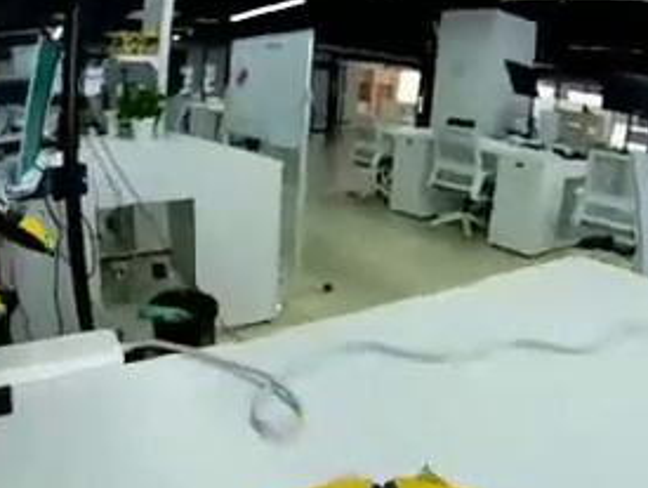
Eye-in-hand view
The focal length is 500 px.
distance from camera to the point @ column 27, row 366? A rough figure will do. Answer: 0.5 meters.
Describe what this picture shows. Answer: A white tabletop with a loose cable on it stands in the foreground of an office with desks, pale chairs, a whiteboard and a dark bin.
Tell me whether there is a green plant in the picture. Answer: Yes, there is a green plant in a white pot on the left.
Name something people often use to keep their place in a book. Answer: A bookmark
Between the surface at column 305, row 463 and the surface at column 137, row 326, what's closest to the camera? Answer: The surface at column 305, row 463.
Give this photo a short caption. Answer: Office seen across a white tabletop
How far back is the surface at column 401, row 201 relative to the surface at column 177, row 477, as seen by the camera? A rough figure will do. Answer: 4.1 meters.
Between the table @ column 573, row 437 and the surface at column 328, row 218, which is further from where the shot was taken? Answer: The surface at column 328, row 218.
